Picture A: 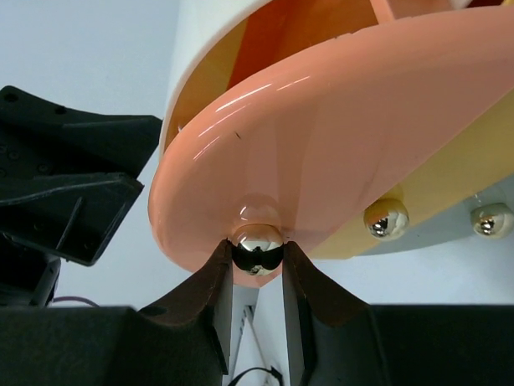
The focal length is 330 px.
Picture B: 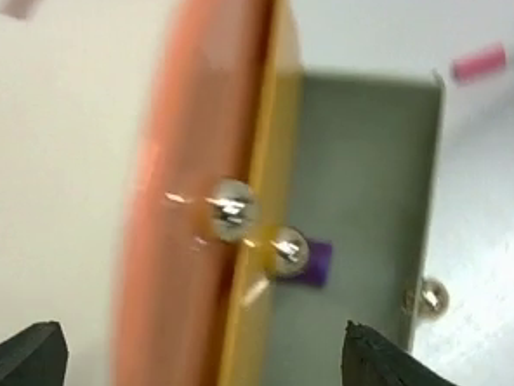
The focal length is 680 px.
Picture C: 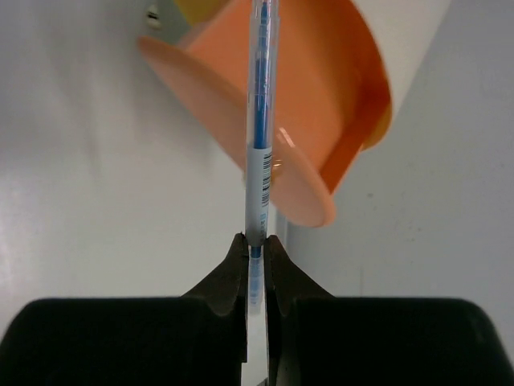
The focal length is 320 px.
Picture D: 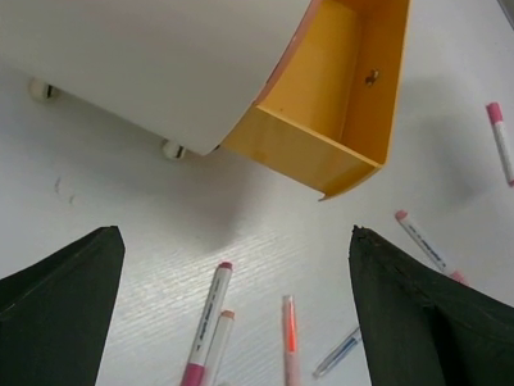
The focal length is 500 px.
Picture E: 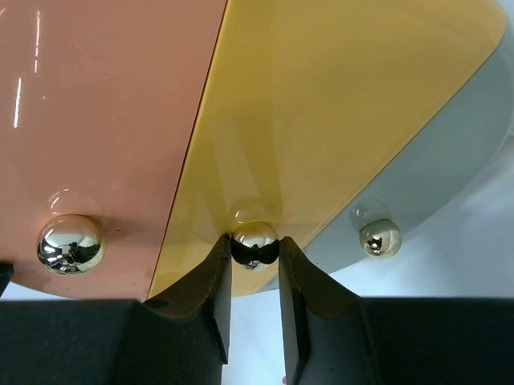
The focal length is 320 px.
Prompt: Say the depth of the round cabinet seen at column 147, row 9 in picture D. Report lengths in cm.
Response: 27.8

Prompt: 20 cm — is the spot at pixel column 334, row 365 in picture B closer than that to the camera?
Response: no

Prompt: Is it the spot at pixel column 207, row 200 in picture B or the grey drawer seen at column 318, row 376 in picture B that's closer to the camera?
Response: spot at pixel column 207, row 200 in picture B

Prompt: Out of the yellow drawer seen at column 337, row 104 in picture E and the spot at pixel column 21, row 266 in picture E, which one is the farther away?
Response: spot at pixel column 21, row 266 in picture E

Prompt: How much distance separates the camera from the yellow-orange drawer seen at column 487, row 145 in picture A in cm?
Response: 12.8

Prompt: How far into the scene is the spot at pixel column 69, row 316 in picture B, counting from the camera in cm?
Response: 19.3

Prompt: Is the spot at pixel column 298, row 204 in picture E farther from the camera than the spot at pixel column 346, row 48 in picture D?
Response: no

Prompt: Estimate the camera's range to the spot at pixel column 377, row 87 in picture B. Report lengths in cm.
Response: 36.2

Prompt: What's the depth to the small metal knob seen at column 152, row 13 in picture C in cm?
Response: 34.2

